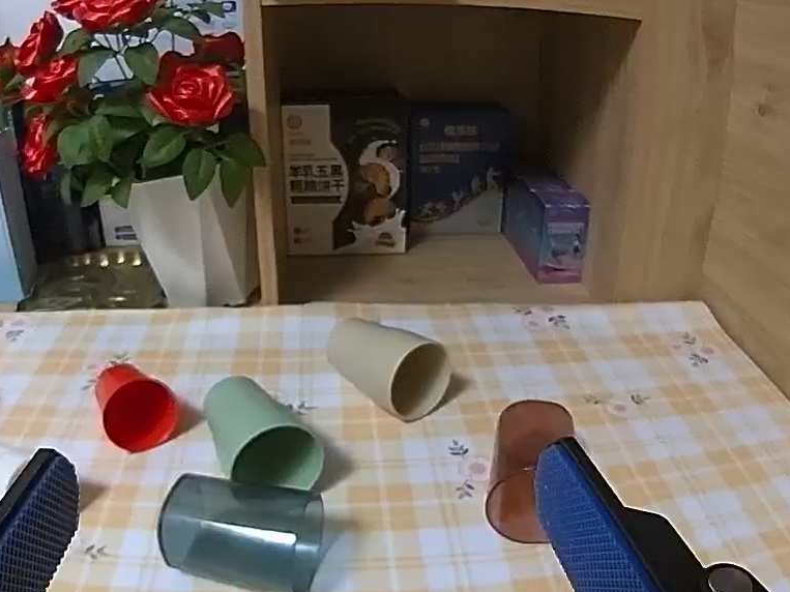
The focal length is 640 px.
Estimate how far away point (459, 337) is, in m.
0.649
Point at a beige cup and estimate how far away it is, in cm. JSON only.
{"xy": [395, 366], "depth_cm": 50.0}
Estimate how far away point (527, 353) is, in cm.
61.3
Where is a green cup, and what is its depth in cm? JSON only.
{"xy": [257, 422], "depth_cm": 42.6}
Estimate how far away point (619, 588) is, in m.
0.077
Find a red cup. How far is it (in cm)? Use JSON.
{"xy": [136, 408], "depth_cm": 51.1}
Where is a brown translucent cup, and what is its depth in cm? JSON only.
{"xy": [527, 426], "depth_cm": 41.8}
